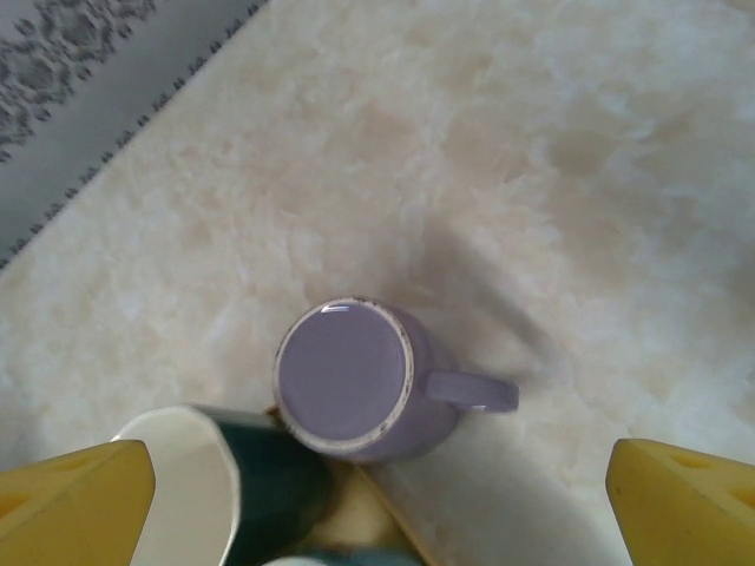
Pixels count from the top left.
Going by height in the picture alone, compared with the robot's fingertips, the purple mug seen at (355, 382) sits higher.
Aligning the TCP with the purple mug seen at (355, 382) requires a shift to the left.
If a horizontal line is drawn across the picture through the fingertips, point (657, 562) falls below it.
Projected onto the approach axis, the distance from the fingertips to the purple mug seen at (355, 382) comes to 10.7 cm.
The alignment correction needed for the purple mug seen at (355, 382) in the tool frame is 1.0 cm left and 6.1 cm down.
